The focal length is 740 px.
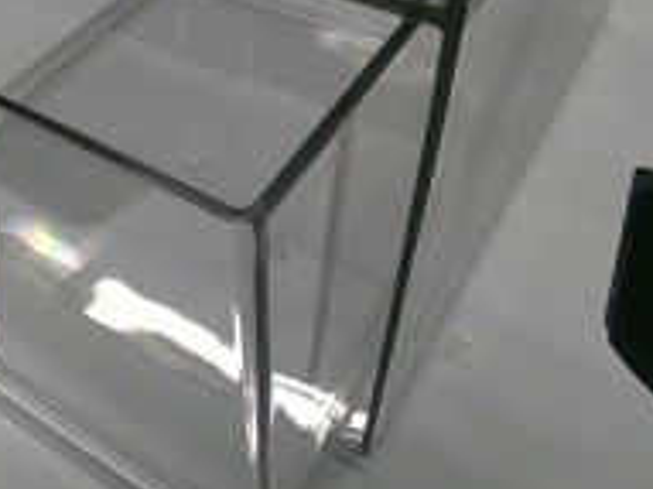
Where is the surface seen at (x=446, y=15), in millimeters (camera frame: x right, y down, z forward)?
(12, -24, 78)

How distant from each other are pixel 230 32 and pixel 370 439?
15.2 cm

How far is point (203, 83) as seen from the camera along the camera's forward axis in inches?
9.22

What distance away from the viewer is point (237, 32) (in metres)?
0.251

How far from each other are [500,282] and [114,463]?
0.103 metres

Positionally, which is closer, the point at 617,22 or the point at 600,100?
the point at 600,100

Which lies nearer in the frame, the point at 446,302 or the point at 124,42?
the point at 446,302

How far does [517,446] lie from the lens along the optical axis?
0.557 ft

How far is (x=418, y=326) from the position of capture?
0.605 ft

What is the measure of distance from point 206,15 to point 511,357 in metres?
0.156

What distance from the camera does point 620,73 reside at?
0.811 ft

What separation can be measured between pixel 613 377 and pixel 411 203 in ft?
0.345

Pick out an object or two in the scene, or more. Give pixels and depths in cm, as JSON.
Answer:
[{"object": "box", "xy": [200, 90], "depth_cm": 23.3}]

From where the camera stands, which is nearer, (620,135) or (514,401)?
(514,401)

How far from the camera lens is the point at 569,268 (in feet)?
0.653

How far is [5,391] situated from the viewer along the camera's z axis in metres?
0.165

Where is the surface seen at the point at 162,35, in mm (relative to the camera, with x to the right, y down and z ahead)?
(-57, -72, 248)

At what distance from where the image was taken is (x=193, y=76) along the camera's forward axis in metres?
0.236
